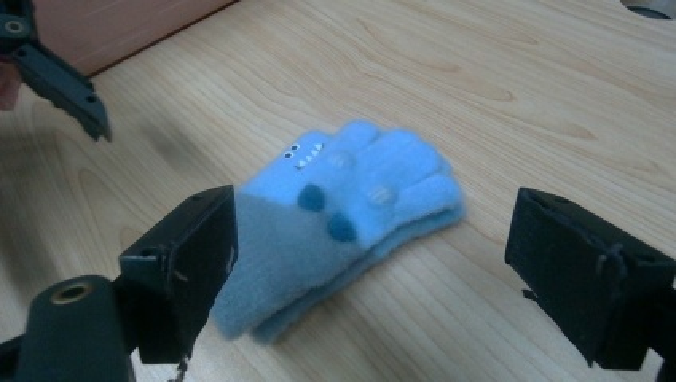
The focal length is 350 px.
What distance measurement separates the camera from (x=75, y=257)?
0.586 ft

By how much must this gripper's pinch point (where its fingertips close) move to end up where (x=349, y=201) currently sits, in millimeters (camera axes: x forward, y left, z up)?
(45, 3, 2)

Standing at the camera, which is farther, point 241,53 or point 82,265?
point 241,53

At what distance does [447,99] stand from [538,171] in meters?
0.071

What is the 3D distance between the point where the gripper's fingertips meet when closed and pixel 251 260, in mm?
53

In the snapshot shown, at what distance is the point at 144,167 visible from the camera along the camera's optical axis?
0.208 metres

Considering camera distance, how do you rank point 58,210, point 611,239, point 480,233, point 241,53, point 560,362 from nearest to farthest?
1. point 611,239
2. point 560,362
3. point 480,233
4. point 58,210
5. point 241,53

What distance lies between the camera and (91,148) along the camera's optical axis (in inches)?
8.68

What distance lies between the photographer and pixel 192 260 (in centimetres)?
7.0

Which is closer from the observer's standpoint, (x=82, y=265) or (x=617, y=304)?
(x=617, y=304)

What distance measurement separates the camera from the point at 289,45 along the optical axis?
0.268m

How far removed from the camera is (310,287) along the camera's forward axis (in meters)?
0.136

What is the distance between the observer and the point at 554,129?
20.3 centimetres

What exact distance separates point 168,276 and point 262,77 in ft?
0.692

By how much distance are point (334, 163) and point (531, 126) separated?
0.125 meters

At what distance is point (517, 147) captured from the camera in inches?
7.77

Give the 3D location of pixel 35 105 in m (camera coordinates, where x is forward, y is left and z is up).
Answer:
(0.247, 0.216, 0.061)

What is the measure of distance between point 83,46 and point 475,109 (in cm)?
27.5

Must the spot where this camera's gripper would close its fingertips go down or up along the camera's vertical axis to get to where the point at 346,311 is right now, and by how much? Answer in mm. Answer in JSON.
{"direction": "down", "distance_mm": 47}

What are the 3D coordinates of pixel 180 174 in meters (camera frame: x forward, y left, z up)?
(0.204, 0.092, 0.010)

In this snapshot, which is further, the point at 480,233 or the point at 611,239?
the point at 480,233

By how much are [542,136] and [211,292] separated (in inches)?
7.87

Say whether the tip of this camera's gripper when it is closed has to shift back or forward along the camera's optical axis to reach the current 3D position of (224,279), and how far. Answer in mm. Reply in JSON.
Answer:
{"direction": "back", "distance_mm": 26}

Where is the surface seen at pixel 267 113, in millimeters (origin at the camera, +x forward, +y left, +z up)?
(227, 46, 50)

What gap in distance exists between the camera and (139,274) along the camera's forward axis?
0.061 m

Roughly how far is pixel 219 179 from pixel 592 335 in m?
0.181

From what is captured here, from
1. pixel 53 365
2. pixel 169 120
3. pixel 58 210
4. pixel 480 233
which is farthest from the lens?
pixel 169 120
